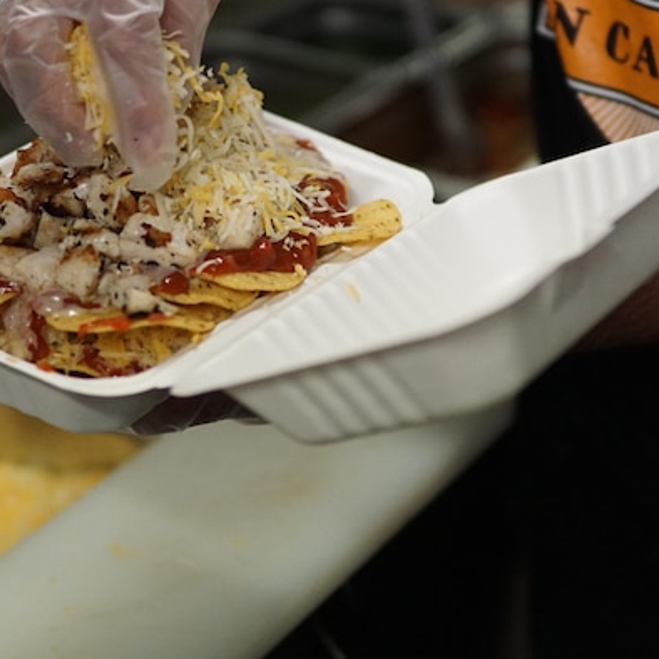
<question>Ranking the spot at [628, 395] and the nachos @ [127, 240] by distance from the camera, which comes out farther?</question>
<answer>The spot at [628, 395] is the farther one.</answer>
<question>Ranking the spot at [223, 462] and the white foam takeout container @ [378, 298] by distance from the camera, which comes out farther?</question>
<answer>The spot at [223, 462] is the farther one.</answer>
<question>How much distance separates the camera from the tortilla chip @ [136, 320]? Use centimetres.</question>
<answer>84.9 cm.</answer>
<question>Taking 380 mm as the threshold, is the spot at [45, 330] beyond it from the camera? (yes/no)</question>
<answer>yes</answer>
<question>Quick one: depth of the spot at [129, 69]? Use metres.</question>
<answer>Around 0.864 m.</answer>
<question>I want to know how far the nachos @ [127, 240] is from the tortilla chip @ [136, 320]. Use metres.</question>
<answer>I get 0.045 m.</answer>
